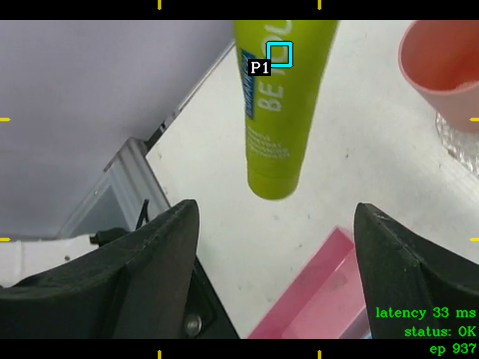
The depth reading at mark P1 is 14 centimeters.
